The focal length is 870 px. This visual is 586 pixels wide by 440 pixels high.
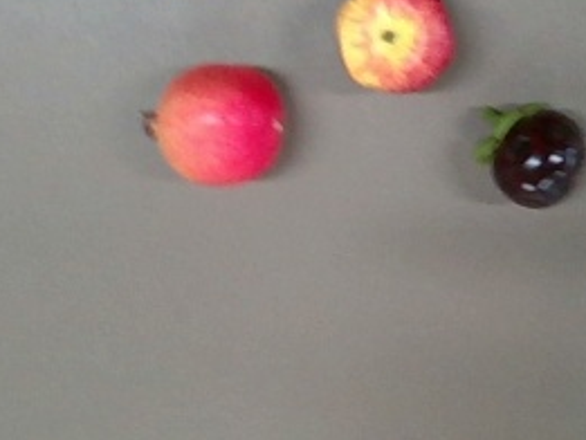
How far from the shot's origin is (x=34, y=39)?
0.58 meters

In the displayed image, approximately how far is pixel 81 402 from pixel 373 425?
8.42 inches

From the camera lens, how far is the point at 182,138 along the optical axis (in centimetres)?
52.3

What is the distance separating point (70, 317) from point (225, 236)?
5.12 inches

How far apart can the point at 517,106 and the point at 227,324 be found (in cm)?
24.8

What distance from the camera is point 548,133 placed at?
516mm

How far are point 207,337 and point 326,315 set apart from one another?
0.284ft

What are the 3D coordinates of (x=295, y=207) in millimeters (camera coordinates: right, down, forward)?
(2, -9, 592)

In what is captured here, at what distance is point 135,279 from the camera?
2.027 feet

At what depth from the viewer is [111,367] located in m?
0.64

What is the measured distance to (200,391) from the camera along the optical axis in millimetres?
632

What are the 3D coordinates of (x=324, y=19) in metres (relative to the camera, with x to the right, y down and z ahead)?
(0.021, -0.130, 0.560)

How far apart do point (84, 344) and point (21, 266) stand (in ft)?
0.24

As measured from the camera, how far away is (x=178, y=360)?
628mm

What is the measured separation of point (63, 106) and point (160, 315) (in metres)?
0.16

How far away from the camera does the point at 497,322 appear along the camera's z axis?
0.59m

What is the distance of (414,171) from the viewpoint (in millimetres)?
576

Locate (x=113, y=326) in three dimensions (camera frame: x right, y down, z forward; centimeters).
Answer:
(-12.8, 7.6, 62.8)
